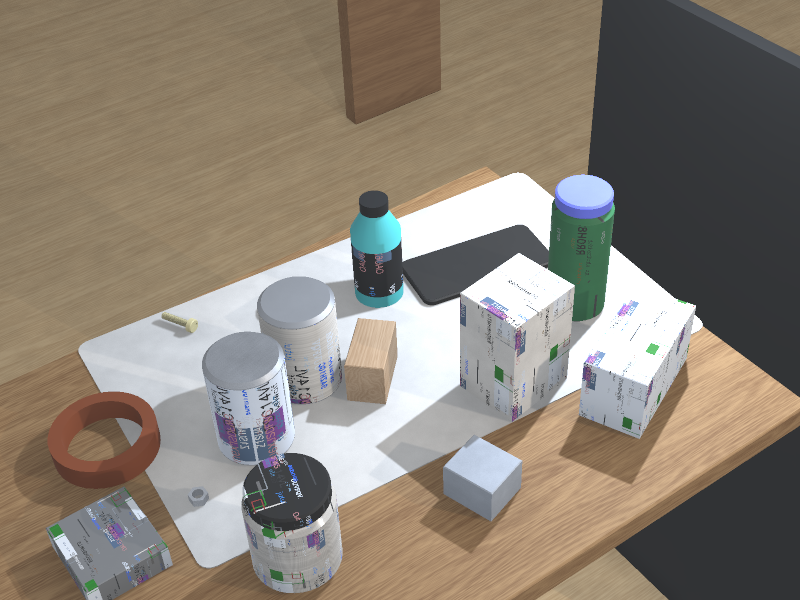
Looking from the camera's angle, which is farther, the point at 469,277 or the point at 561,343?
the point at 469,277

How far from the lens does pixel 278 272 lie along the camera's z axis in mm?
1298

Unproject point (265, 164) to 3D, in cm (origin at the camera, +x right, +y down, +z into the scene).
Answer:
(-33.0, -33.3, 284.5)

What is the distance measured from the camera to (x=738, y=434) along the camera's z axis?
1.098 metres

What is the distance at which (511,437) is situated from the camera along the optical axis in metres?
1.105

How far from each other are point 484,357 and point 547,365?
0.212 ft

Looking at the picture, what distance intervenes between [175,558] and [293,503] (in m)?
0.155

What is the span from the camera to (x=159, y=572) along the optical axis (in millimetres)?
1003

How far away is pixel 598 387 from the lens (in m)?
1.083

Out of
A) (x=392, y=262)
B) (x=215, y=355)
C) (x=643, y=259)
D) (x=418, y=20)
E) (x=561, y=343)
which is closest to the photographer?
(x=215, y=355)

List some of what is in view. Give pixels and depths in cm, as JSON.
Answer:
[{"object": "box", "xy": [515, 335], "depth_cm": 104.1}, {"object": "bolt", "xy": [188, 324], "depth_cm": 121.9}]

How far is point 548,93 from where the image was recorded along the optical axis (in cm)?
304.2

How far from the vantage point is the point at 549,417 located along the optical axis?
1122 millimetres

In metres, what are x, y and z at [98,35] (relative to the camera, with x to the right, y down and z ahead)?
(-0.875, -0.767, 3.364)

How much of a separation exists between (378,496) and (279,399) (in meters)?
0.127

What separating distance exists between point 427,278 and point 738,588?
30.53 inches

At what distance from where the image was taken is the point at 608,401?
1.087m

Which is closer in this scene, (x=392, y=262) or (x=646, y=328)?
(x=646, y=328)
